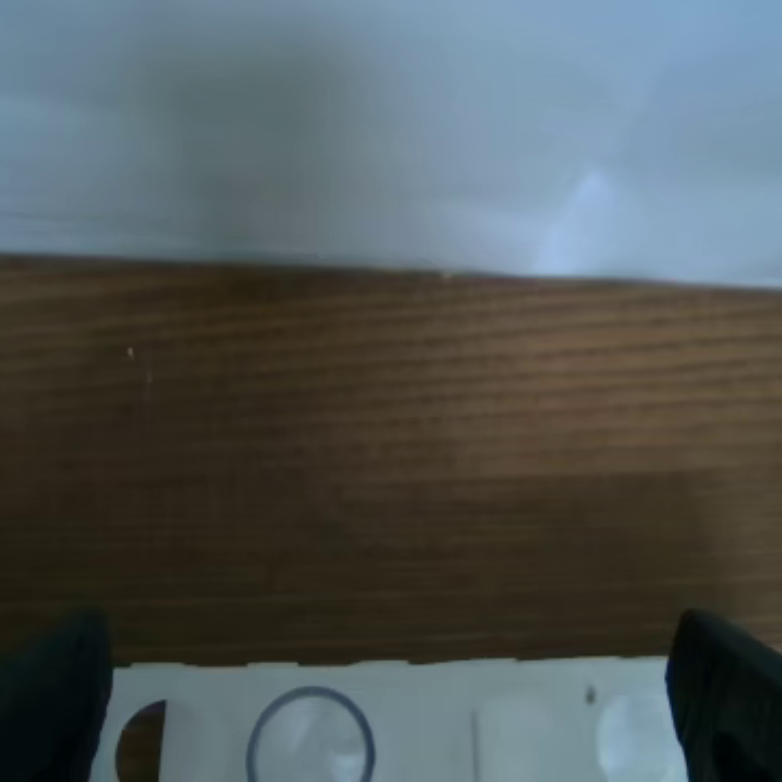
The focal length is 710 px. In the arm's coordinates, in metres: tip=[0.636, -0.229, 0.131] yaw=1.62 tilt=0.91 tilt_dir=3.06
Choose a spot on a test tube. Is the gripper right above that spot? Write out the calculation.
Test tube: at (309, 735)
Spot straight below the gripper: (336, 686)
Error right in the picture ≈ -0.007 m
Error up in the picture ≈ -0.014 m
Picture right, in the arm's axes = (cos(yaw), sin(yaw)) = (cos(1.62), sin(1.62)) = (-0.049, 0.999)
Picture up, in the arm's axes = (-sin(yaw), cos(yaw)) = (-0.999, -0.049)
Move = error right × picture right + error up × picture up = -0.007 × (-0.049, 0.999) + (-0.014) × (-0.999, -0.049) = (0.014, -0.006) m
New position = tip + move = (0.636, -0.229) + (0.014, -0.006) = (0.650, -0.235) m
Distance to move = √(0.014² + (-0.006)²) = 0.015 m
Lined up (within 0.02 m)? 0.015 < 0.02, so yes
